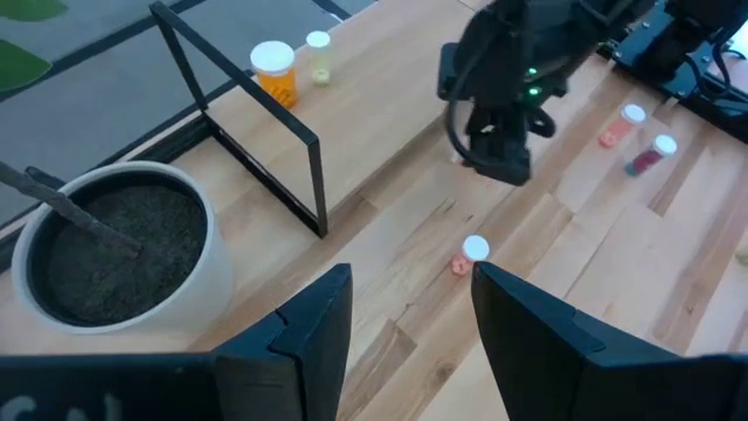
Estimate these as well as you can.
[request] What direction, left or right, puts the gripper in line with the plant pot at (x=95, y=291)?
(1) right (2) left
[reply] (2) left
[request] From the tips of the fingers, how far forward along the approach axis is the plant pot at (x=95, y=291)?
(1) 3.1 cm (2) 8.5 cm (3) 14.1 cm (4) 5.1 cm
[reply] (3) 14.1 cm
